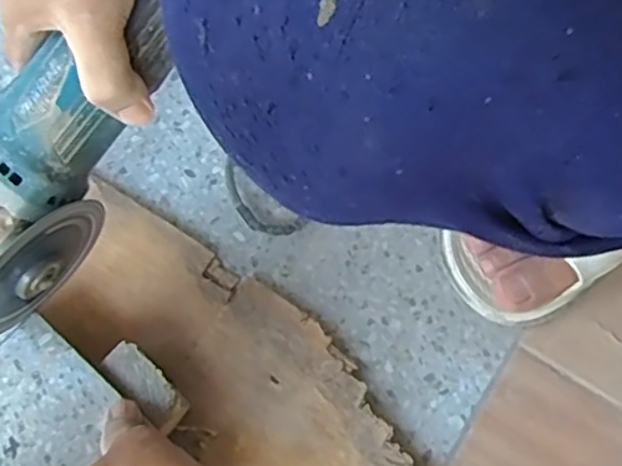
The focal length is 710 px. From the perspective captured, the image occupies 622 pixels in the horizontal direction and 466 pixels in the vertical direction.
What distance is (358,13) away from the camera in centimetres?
13.0

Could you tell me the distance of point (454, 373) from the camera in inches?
19.33

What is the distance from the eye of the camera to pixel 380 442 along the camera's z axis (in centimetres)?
45.6

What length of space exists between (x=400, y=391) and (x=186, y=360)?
146 mm

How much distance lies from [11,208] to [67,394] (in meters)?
0.125

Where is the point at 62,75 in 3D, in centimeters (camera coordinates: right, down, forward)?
(-13.0, -8.2, 36.7)

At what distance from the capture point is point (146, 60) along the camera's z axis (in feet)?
1.229

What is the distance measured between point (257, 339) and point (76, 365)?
0.118 meters

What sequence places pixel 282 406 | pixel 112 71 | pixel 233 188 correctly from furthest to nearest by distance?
1. pixel 233 188
2. pixel 282 406
3. pixel 112 71

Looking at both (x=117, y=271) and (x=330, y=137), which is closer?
(x=330, y=137)

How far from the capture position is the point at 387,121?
143 millimetres

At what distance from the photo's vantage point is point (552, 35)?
0.132 m

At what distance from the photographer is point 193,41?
16.0 cm

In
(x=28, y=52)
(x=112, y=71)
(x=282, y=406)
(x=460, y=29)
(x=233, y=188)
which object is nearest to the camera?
(x=460, y=29)

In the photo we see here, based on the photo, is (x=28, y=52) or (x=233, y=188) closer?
(x=28, y=52)

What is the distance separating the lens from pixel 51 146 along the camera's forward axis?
37.2 centimetres

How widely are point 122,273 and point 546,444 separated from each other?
12.11 inches

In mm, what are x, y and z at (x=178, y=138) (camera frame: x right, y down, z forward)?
(-100, -71, 538)

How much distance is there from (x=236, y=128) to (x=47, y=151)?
237mm

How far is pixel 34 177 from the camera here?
371mm

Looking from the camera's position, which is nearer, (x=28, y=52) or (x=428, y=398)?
(x=28, y=52)

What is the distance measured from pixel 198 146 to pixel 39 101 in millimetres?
179

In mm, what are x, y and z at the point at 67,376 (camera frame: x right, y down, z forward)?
(-149, 88, 430)
